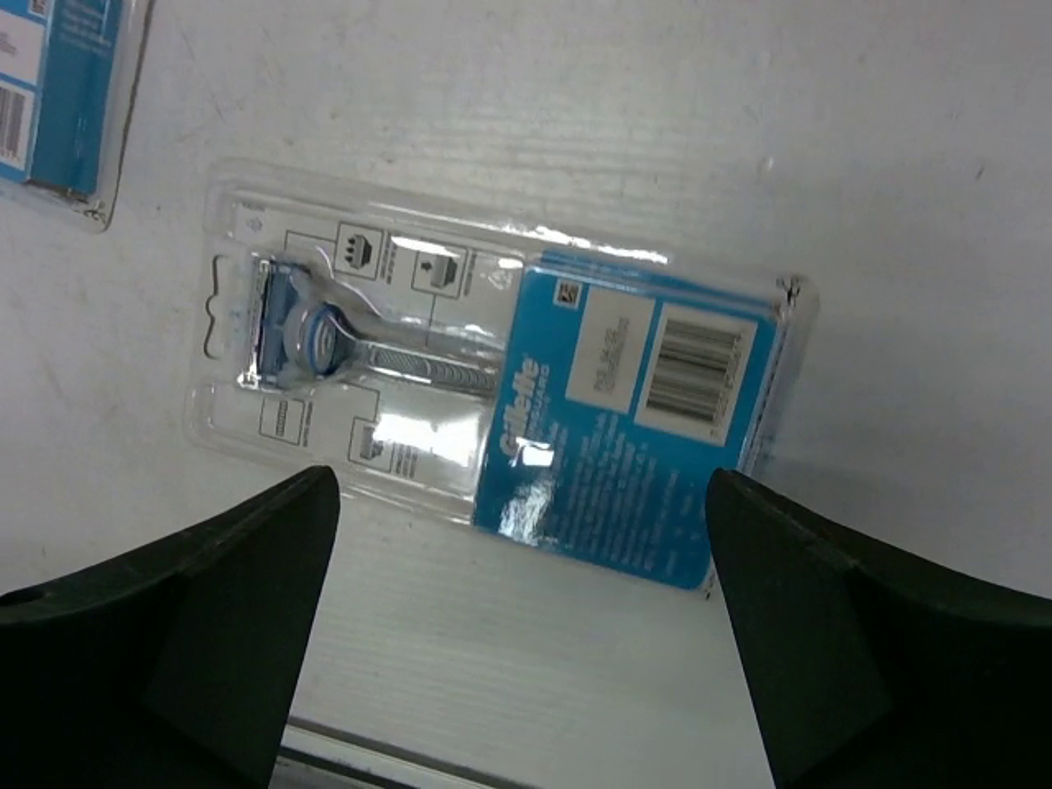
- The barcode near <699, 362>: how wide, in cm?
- 2.3 centimetres
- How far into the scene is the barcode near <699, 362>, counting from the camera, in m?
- 0.169 metres
